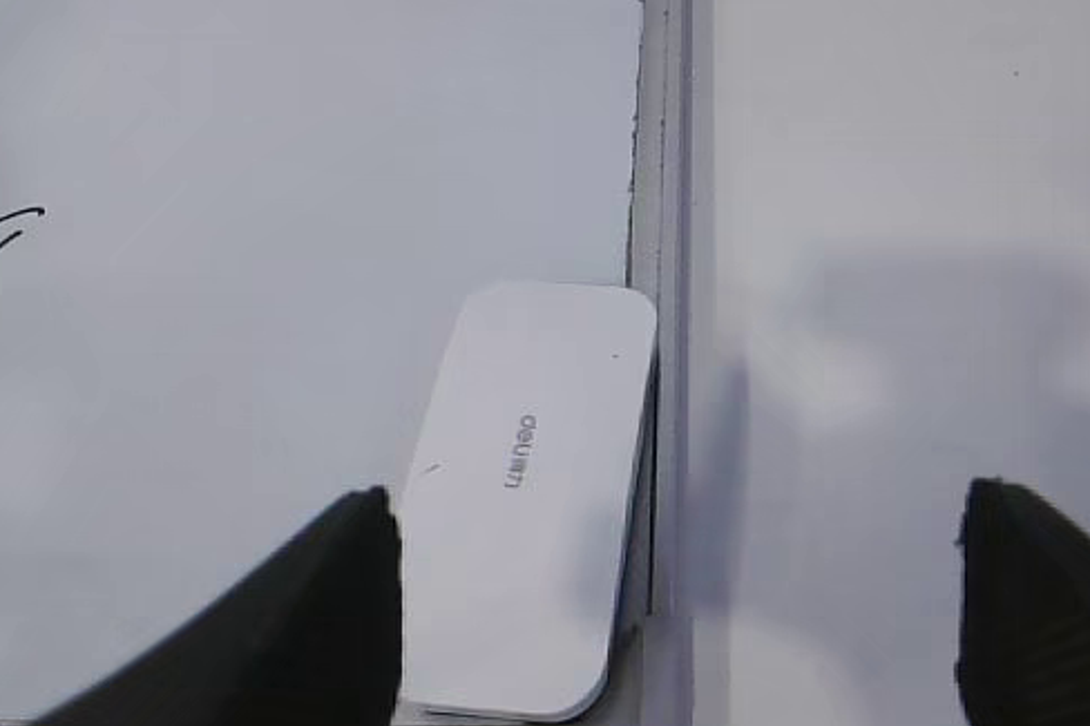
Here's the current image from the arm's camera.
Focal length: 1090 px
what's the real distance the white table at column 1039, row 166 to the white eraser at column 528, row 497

About 0.235 m.

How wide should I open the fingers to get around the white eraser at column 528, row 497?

About 0.063 m.

